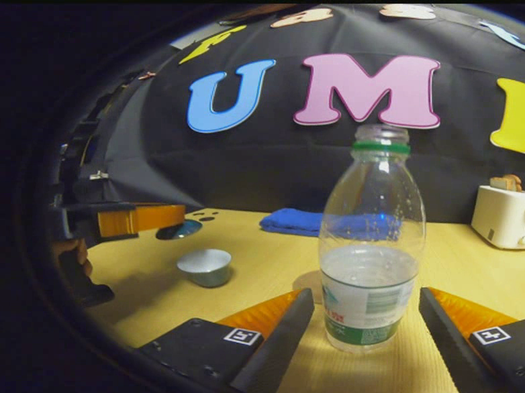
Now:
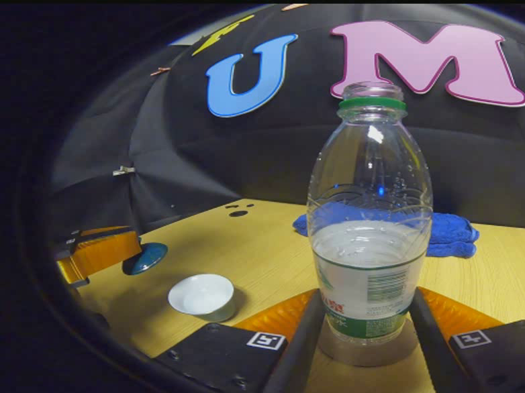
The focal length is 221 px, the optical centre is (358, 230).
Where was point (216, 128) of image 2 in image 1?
[189, 141]
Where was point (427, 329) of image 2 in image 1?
on the gripper
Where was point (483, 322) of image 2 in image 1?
on the gripper
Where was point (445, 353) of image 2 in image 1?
on the gripper
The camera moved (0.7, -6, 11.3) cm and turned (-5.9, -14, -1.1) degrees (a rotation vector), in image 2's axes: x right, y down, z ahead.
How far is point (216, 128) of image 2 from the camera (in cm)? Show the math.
Same point in image 1: (189, 141)
Lens distortion: too large to triangulate
Estimated depth ≈ 53.1 cm
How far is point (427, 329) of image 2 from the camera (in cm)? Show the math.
Same point in image 1: it moves with the camera, so can't triangulate
Estimated depth ≈ 9.8 cm
